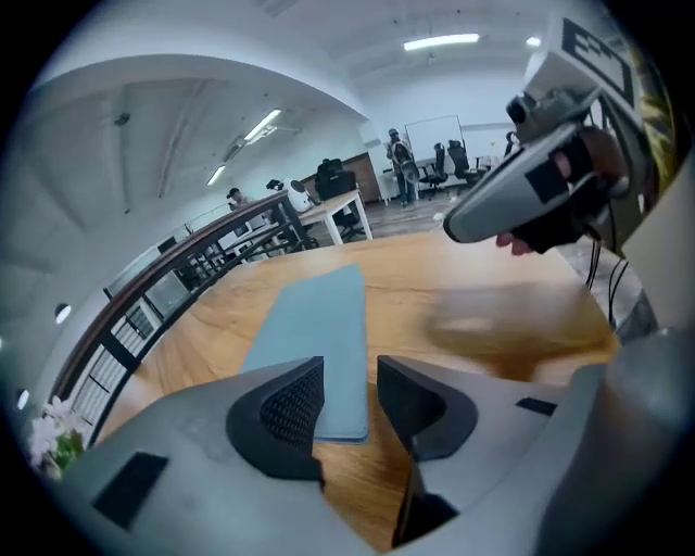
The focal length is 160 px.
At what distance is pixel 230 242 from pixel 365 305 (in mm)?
2820

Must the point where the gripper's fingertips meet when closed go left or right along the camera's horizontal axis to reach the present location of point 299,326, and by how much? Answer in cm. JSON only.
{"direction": "left", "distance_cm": 7.3}

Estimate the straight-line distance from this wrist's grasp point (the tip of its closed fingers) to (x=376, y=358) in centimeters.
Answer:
3.9

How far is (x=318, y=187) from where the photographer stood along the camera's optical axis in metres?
1.891

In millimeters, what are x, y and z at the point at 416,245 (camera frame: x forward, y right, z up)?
(275, 114, 55)

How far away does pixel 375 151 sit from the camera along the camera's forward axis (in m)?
3.399

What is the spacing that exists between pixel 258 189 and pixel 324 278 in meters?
6.138

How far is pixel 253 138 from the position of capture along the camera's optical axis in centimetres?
292.8

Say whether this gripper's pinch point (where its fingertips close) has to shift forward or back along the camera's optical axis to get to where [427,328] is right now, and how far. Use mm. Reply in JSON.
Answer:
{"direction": "forward", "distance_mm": 36}

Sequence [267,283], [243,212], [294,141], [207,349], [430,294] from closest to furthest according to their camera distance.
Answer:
1. [430,294]
2. [207,349]
3. [267,283]
4. [243,212]
5. [294,141]

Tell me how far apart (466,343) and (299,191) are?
179.3cm

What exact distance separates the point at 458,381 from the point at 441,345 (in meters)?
0.078

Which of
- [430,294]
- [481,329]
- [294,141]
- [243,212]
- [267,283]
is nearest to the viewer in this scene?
[481,329]

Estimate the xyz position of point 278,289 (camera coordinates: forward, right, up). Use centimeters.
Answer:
(31.8, -14.8, -2.5)

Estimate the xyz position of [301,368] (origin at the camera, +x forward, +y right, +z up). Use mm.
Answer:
(78, -26, -48)

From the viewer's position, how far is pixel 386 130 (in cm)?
300.3

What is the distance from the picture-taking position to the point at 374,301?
20.1 centimetres

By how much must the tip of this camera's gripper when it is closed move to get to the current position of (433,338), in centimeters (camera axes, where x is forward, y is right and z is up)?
(2.5, 6.7, -0.2)

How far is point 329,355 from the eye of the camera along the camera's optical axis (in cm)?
14.8

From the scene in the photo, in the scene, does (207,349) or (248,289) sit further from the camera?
(248,289)

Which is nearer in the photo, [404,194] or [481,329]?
[481,329]

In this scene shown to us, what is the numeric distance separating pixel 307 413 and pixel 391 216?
318.1 centimetres

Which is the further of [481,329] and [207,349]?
[207,349]

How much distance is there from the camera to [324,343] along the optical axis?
162 millimetres

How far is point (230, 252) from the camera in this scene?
206.6cm

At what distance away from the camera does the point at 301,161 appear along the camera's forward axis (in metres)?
4.062

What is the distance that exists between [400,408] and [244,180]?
263.99 inches
